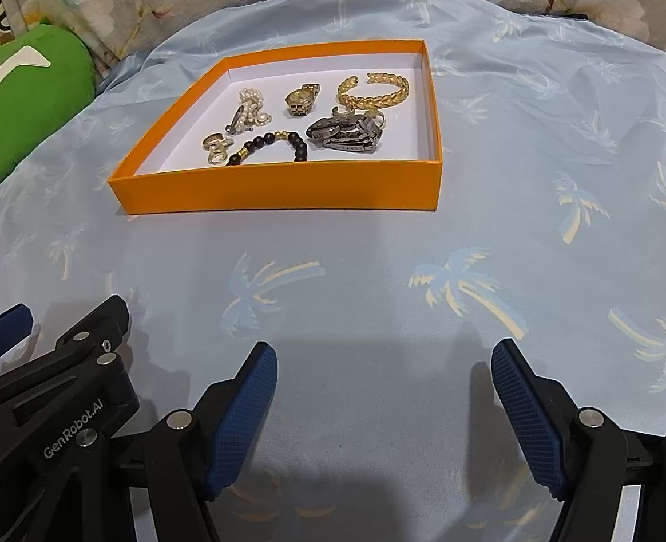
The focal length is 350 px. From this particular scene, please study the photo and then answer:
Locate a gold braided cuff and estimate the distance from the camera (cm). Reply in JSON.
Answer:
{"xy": [374, 93], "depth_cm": 26.6}

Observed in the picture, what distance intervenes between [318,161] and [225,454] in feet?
0.443

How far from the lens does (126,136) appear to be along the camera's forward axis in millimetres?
298

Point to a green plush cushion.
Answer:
[11,113]

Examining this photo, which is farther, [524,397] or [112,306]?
[112,306]

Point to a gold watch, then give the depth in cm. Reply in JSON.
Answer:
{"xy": [302, 97], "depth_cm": 25.4}

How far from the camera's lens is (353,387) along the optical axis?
0.126 metres

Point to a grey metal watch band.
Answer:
(348, 133)

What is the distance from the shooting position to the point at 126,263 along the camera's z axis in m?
0.187

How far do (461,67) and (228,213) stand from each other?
0.256 m

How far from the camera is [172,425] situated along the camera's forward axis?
0.072 meters

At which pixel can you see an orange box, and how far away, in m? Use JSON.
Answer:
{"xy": [280, 193], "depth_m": 0.186}

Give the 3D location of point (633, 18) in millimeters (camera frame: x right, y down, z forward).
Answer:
(401, -356, 257)

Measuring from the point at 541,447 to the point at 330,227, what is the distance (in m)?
0.140

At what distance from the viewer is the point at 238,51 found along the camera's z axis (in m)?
0.360

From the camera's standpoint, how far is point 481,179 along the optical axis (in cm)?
18.8

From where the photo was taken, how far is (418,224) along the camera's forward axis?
0.566 feet

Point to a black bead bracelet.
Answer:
(271, 145)

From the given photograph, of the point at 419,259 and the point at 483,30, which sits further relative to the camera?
the point at 483,30

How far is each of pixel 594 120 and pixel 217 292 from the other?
0.999 ft

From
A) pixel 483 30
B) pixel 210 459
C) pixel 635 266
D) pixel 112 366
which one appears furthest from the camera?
pixel 483 30

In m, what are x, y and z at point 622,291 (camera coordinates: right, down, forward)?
(0.136, 0.012, 0.127)

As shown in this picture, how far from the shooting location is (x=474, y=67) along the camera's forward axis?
0.910ft
